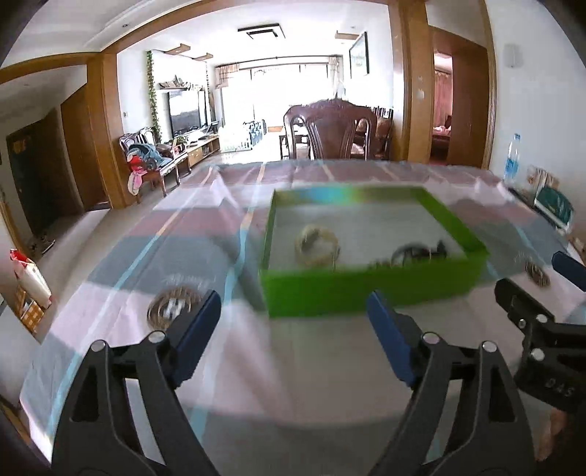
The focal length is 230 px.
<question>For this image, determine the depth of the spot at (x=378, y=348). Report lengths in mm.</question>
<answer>Maybe 198 millimeters.</answer>
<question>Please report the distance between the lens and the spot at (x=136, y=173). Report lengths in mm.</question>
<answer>It's about 2328 millimeters away.</answer>
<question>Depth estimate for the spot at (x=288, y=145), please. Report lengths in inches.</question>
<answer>Close to 40.4 inches.</answer>
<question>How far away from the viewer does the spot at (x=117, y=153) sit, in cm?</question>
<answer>Roughly 220.8 centimeters from the viewpoint.</answer>
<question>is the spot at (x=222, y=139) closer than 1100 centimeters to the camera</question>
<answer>yep</answer>
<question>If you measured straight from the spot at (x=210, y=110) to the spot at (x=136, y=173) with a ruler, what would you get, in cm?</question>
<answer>Roughly 333.1 centimeters in a straight line.</answer>
